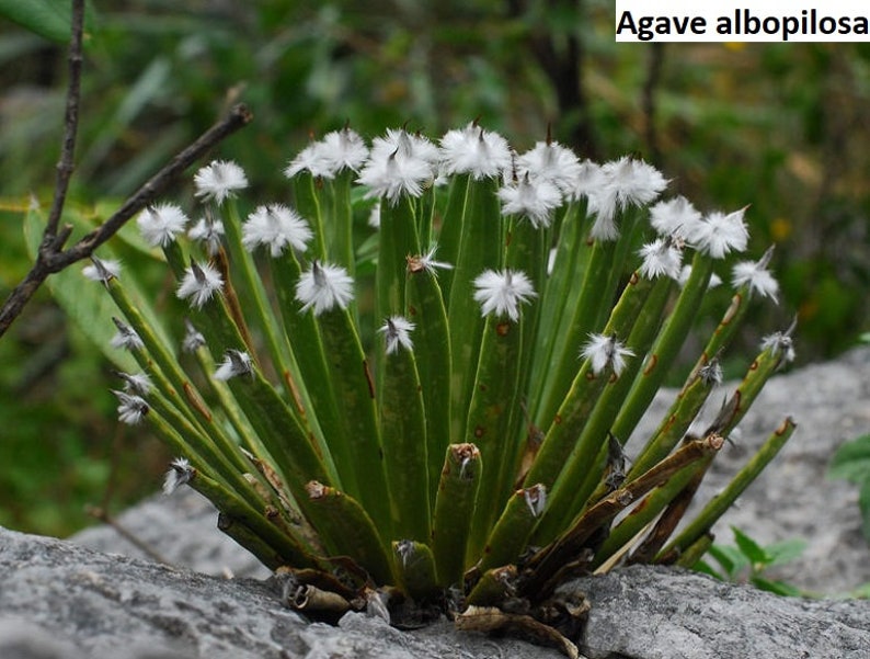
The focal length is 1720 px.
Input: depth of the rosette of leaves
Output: It's about 56.6 cm away.
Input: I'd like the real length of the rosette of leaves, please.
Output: That's around 25.0 cm.
